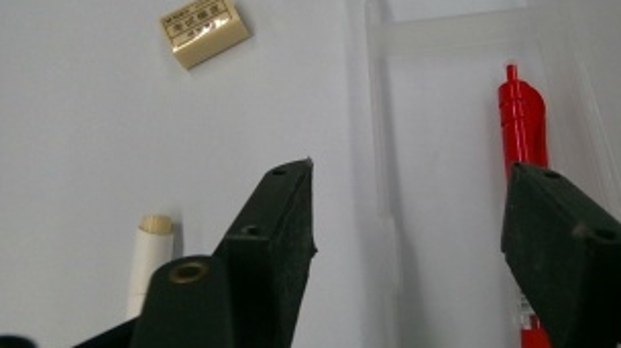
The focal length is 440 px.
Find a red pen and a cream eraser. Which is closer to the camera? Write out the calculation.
Red pen: pixel (520, 100), depth ≈ 15.8 cm
Cream eraser: pixel (202, 29), depth ≈ 18.4 cm
Compare the depths: 15.8 < 18.4
Closer to the camera: red pen
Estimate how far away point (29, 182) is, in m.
0.183
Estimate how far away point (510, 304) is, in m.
0.145
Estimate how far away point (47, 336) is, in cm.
15.9
